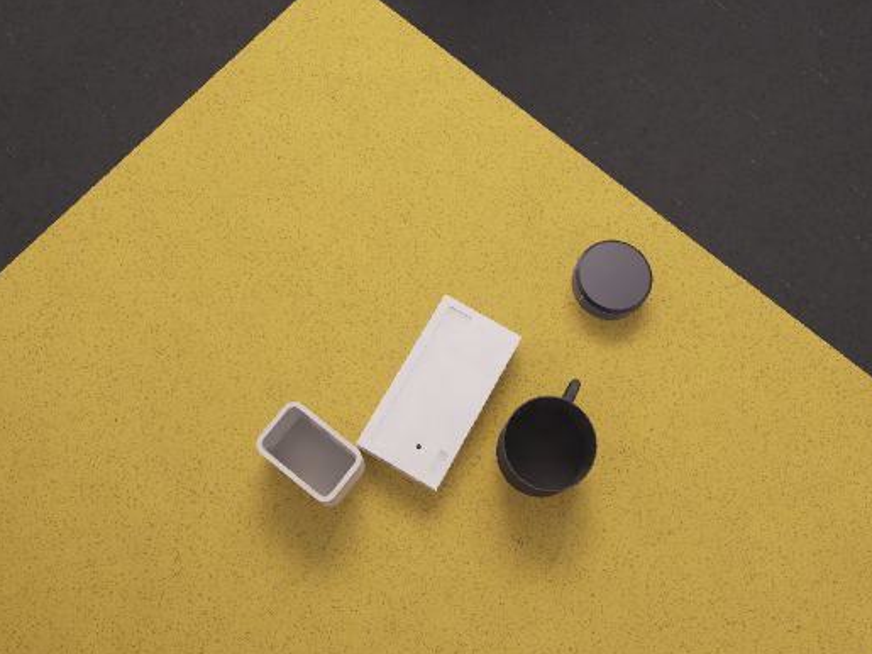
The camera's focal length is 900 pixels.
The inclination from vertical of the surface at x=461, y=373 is 90 deg.
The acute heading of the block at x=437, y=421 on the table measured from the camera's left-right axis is 60 deg.
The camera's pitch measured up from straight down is 15 deg.
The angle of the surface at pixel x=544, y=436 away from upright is 90 deg.
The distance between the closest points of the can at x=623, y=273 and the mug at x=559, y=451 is 0.084 m.
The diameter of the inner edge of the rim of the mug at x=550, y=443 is 0.090 m.
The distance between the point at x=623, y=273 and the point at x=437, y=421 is 0.259 m.
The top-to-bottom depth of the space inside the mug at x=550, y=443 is 0.072 m.
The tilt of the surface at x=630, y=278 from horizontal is 0 deg.
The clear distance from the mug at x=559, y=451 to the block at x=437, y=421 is 0.029 m.
